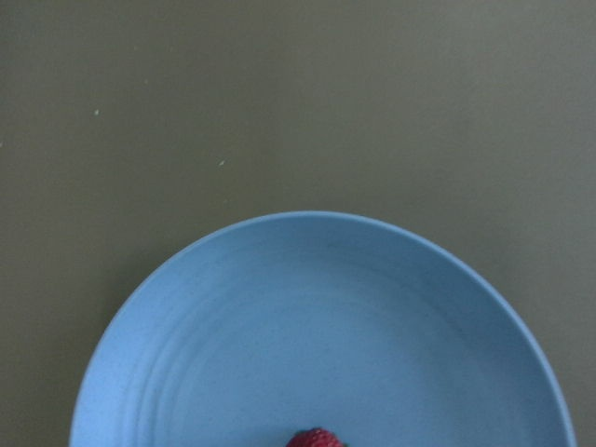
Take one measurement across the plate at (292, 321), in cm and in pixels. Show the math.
Real size: about 18.8 cm
Edge pixels: (107, 329), (526, 329)
Size in the image = 526 - 107 = 419 px
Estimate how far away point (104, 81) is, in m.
0.261
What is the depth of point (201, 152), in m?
0.246
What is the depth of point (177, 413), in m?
0.220
